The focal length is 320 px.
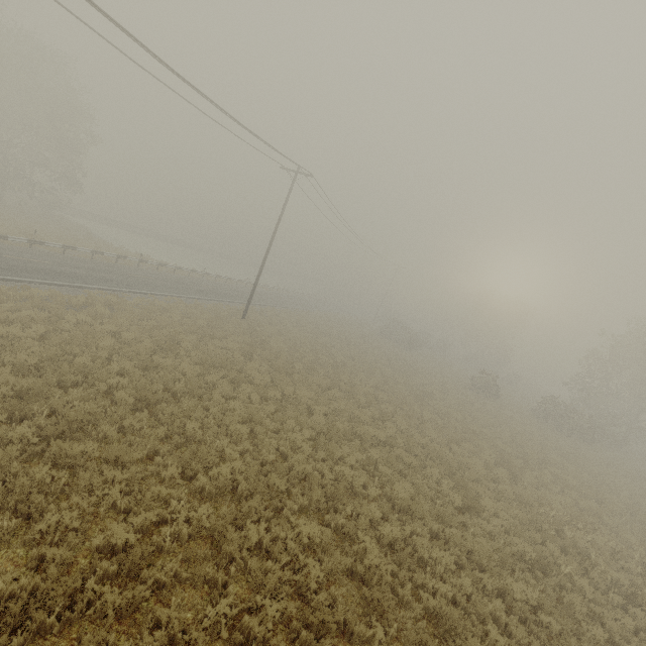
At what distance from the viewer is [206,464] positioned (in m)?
8.59

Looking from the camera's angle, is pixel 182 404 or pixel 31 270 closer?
pixel 182 404

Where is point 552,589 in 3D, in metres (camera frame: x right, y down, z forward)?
(6.58, 7.65, 9.26)

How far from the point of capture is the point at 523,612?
7945mm

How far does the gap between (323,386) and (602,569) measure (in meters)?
12.3

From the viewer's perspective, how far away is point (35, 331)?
1190 cm

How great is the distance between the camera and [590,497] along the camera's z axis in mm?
16750

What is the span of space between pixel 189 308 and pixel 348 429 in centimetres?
1476

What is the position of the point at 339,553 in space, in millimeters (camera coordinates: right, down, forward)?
(369, 5116, 7164)

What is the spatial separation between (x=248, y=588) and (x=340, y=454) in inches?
228

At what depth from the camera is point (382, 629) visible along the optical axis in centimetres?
646

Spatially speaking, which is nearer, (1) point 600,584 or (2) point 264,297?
(1) point 600,584

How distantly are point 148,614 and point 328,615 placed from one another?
10.5 feet

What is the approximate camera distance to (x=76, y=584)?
4809 millimetres

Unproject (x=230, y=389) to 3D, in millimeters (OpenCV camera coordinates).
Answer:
(-3807, 2725, 13312)

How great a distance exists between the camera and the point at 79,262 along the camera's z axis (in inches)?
892

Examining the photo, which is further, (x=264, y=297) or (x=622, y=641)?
(x=264, y=297)

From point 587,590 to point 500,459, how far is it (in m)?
7.83

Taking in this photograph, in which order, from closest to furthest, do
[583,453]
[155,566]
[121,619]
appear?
[121,619] < [155,566] < [583,453]

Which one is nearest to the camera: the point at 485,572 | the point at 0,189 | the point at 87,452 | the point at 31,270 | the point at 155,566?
the point at 155,566
